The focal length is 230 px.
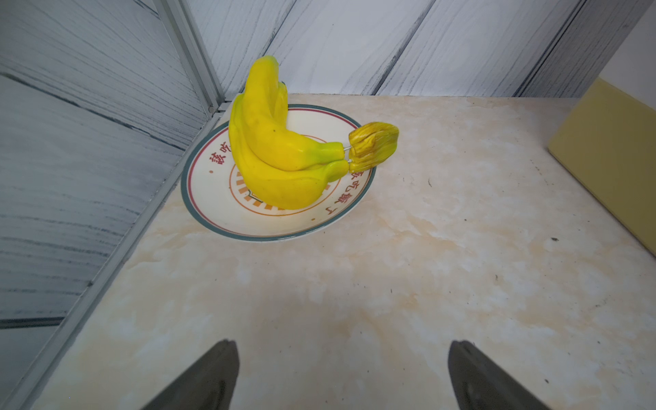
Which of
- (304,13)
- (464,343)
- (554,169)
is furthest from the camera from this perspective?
(304,13)

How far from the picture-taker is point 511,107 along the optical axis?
0.331m

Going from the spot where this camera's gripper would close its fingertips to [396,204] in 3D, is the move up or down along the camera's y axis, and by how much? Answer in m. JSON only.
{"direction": "up", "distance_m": 0.060}

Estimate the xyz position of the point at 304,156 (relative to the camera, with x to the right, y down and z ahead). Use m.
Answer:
(-0.024, -0.044, 0.185)

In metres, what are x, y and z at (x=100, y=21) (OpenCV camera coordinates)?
(-0.246, -0.191, 0.242)

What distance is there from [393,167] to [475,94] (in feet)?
0.769

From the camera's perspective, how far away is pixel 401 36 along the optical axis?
1.047 feet

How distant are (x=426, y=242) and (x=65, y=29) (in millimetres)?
381

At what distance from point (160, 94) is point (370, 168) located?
0.307 metres

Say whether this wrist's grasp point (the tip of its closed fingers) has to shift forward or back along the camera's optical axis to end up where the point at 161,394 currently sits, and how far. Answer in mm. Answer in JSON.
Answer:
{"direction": "back", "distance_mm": 29}

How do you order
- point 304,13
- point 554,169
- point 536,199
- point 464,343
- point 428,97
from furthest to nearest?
point 428,97, point 304,13, point 554,169, point 536,199, point 464,343

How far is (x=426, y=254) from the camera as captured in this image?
0.197m

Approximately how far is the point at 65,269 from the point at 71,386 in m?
0.127

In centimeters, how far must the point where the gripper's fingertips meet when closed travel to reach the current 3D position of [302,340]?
7.6

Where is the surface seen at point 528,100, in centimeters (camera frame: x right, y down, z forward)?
(28.8, -16.1, 34.2)

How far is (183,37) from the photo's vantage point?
32.2 cm

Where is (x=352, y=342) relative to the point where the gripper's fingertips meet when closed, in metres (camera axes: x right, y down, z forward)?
(0.012, 0.032, 0.064)

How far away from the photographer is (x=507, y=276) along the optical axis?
18.5 centimetres

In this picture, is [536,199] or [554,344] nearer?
[554,344]

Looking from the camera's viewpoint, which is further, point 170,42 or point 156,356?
point 170,42

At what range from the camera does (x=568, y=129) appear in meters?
0.247

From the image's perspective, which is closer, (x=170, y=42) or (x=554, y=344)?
(x=554, y=344)

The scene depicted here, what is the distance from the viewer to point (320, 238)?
207mm

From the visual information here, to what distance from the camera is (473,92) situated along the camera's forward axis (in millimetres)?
366

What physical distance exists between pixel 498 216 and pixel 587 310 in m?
0.087

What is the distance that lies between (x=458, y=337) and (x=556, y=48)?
40.5 cm

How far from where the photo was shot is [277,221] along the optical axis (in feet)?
0.688
